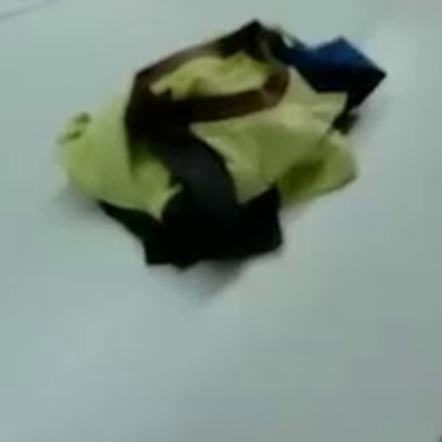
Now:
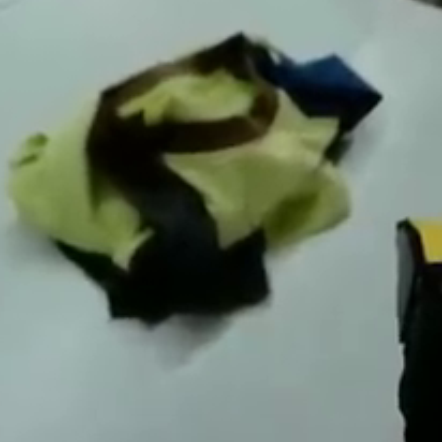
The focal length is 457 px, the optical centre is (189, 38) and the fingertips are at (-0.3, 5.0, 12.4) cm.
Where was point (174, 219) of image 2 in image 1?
[199, 177]
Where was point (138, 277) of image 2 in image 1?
[168, 228]
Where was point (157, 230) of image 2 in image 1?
[185, 186]
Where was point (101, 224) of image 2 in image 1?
[139, 184]
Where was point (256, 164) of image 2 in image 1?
[269, 131]
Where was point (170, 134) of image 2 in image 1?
[193, 105]
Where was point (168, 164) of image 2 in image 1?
[194, 132]
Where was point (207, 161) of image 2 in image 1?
[226, 129]
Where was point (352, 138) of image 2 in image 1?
[361, 112]
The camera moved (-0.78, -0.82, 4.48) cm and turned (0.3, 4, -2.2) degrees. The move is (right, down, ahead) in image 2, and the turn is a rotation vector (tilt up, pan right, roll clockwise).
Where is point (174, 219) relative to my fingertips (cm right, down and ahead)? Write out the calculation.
In image 1: (199, 177)
Lens distortion: too large to triangulate
Depth ≈ 21.4 cm
Right of the camera ≈ -0.8 cm
Down from the camera ≈ 9.0 cm
Offset = (right, down, depth) - fingertips = (-0.8, 9.0, 21.4) - (-0.3, 5.0, 12.4) = (-0.5, 4.0, 9.0) cm
If I closed now, would that point be between the fingertips? no
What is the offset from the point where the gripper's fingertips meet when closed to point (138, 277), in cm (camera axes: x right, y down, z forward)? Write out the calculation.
In image 1: (168, 228)
Lens distortion: too large to triangulate
Depth ≈ 20.9 cm
Right of the camera ≈ -2.6 cm
Down from the camera ≈ 12.2 cm
Offset = (right, down, depth) - fingertips = (-2.6, 12.2, 20.9) - (-0.3, 5.0, 12.4) = (-2.3, 7.2, 8.5) cm
If I closed now, would that point be between the fingertips? no
